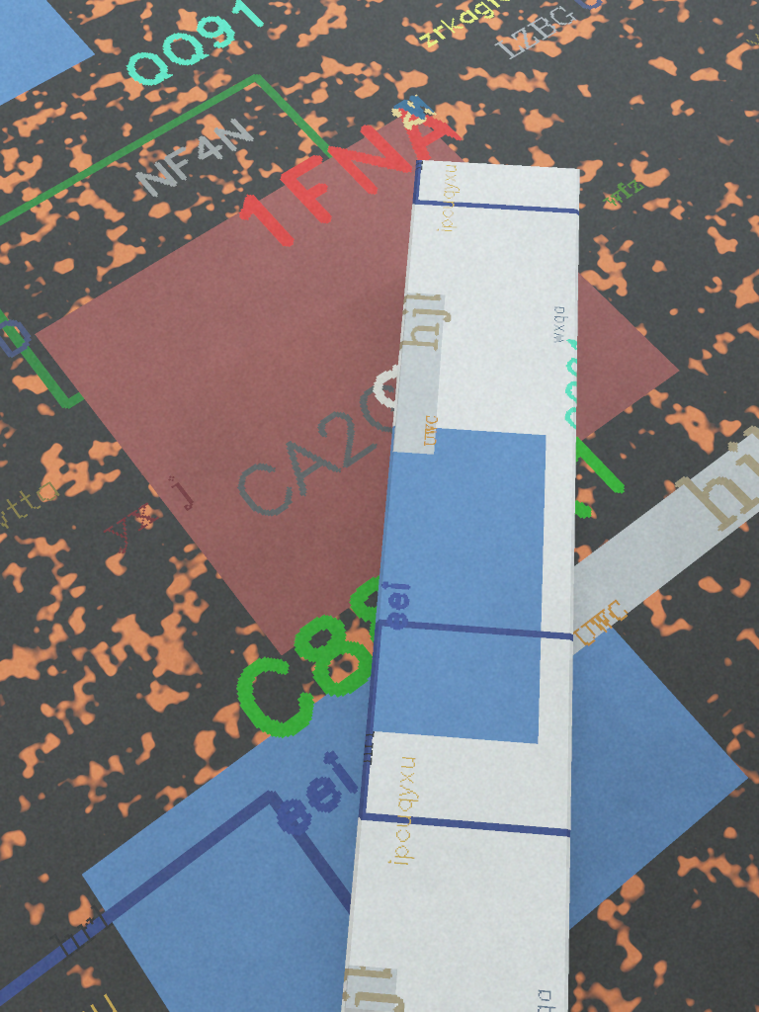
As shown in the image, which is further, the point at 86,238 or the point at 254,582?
the point at 86,238

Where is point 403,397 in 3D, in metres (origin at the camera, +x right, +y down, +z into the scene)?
(0.006, -0.025, 0.281)

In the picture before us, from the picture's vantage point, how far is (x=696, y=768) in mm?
291

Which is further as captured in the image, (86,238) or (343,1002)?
(86,238)

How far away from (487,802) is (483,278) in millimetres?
126

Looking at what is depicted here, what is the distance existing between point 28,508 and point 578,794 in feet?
0.520

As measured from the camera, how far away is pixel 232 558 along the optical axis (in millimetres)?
315

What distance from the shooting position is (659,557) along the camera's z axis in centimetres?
31.4

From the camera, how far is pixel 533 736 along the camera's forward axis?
0.246 m

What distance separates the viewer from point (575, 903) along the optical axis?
27.7 cm

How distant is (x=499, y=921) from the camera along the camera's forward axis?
23.1 centimetres

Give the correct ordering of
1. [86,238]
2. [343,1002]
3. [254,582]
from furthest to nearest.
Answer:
[86,238] → [254,582] → [343,1002]

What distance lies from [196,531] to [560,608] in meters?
0.106

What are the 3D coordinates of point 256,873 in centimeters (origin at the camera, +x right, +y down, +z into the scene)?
(-2.8, 8.4, 28.1)

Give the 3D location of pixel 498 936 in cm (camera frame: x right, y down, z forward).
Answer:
(2.2, 8.1, 23.0)

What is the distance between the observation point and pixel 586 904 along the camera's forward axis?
0.910ft

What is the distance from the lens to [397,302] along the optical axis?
34.9 centimetres

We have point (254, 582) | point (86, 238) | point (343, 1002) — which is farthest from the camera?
point (86, 238)

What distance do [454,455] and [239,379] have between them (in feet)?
0.289

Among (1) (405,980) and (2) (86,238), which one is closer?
(1) (405,980)

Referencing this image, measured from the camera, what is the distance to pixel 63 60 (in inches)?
15.40

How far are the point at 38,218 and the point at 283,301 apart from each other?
8.0 centimetres
